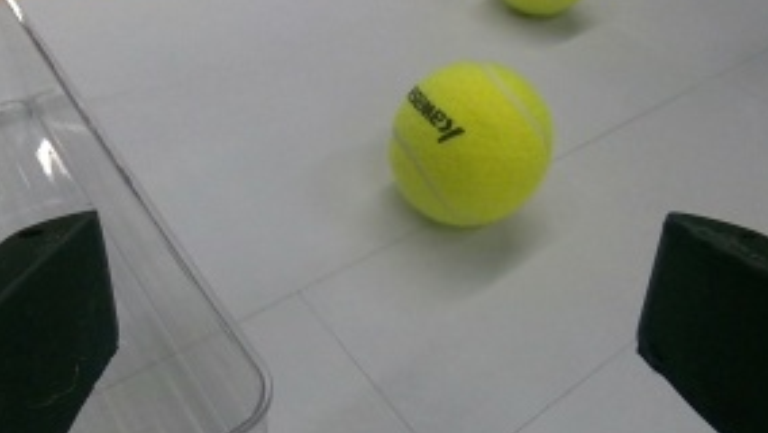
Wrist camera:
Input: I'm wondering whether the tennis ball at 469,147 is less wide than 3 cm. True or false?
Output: false
